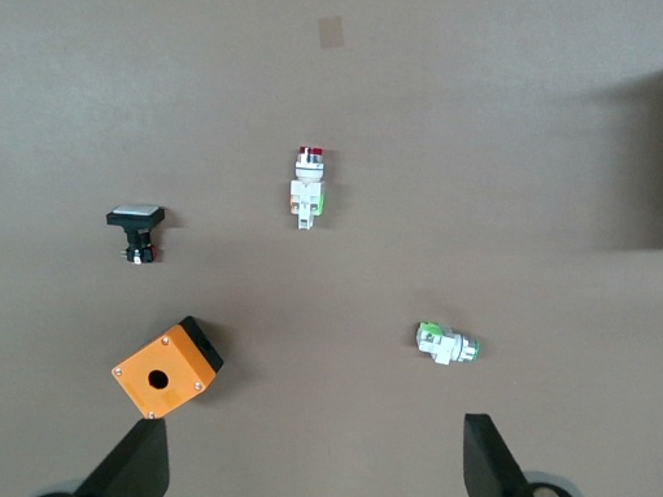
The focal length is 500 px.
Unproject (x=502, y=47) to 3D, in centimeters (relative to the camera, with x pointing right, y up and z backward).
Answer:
(17.2, 20.2, -49.1)

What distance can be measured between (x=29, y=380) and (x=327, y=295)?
38.2 cm

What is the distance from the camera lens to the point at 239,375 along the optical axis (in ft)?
1.95

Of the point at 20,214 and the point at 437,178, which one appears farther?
the point at 20,214

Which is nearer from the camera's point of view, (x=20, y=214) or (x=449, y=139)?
(x=449, y=139)

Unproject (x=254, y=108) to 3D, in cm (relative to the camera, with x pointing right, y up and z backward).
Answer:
(-8.0, 14.7, -52.8)

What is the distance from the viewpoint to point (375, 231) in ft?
1.78

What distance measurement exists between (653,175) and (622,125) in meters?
0.06

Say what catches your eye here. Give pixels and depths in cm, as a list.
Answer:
- orange box [168, 369]: 52.8 cm

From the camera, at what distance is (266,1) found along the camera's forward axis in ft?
1.66

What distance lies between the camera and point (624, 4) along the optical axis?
47.1cm

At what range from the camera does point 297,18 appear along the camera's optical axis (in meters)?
0.51

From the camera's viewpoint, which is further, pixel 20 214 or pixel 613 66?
pixel 20 214

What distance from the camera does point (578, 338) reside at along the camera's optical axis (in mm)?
544

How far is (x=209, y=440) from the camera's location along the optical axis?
2.020ft

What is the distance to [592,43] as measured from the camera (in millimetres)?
482

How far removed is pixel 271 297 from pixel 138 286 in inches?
6.10

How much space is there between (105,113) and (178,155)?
9.0cm
